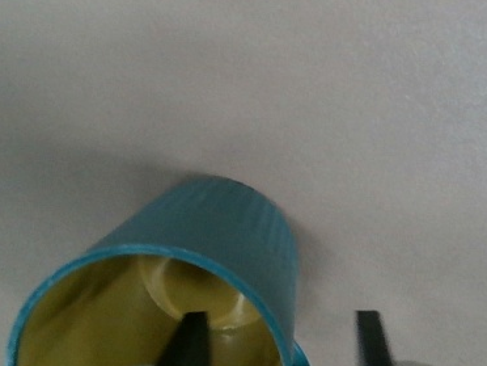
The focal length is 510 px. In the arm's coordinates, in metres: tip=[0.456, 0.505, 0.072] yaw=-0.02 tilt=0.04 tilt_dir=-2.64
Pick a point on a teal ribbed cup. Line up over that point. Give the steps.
Teal ribbed cup: pixel (207, 243)
Where the gripper would land: (281, 336)
Error right in the picture ≈ -0.023 m
Error up in the picture ≈ 0.032 m
Picture right, in the arm's axes = (cos(yaw), sin(yaw)) = (cos(-0.02), sin(-0.02)) = (1.000, -0.020)
Picture up, in the arm's axes = (-sin(yaw), cos(yaw)) = (0.020, 1.000)
Move = error right × picture right + error up × picture up = -0.023 × (1.000, -0.020) + 0.032 × (0.020, 1.000) = (-0.022, 0.032) m
Goal = tip + move = (0.456, 0.505) + (-0.022, 0.032) = (0.434, 0.537) m
Distance to move = √((-0.022)² + 0.032²) = 0.039 m
Lined up before the move (within 0.02 m)? 0.039 ≥ 0.02, so no
